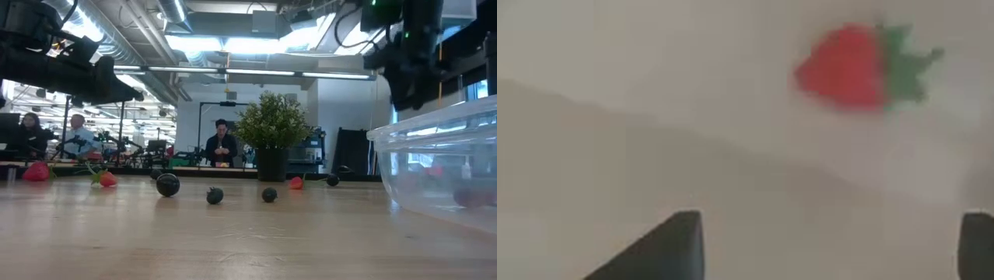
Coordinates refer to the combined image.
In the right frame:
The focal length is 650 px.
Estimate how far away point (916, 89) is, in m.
0.26
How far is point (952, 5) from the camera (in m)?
0.27
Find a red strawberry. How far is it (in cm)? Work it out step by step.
Location: (857, 69)
Opposite edges: (797, 64), (928, 70)
Apparent span = √((928 - 797)² + (70 - 64)²) = 131 px
Physical span ≈ 5.4 cm
Distance from the camera = focal length · physical span / apparent span = 650 · 5.4 / 131 = 26.8 cm
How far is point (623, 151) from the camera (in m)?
0.25
